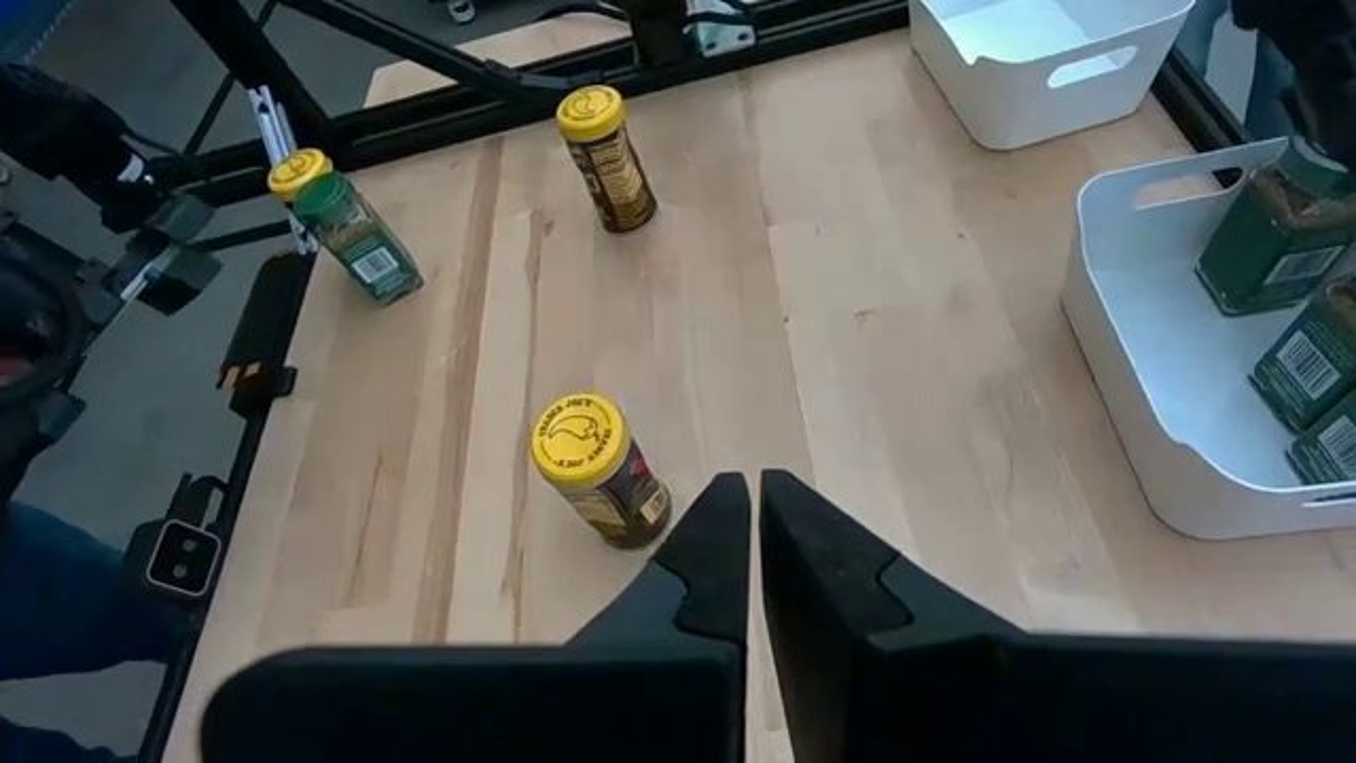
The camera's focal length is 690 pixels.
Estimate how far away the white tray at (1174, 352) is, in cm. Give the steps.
Actual size ≈ 20.7 cm
Edges: (1162, 164), (1238, 538)
Size in pixels = √((1238 − 1162)² + (538 − 164)²) = 382 px
Distance = focal length × actual size ÷ size in pixels = 690 × 20.7 ÷ 382 = 37.4 cm
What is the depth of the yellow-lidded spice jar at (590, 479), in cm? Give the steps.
Actual size ≈ 4.5 cm
Edges: (564, 497), (638, 448)
Size in pixels = √((638 − 564)² + (497 − 448)²) = 89 px
Distance = focal length × actual size ÷ size in pixels = 690 × 4.5 ÷ 89 = 34.9 cm
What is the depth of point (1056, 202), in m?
0.478
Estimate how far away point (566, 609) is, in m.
0.405
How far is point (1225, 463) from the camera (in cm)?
36.0
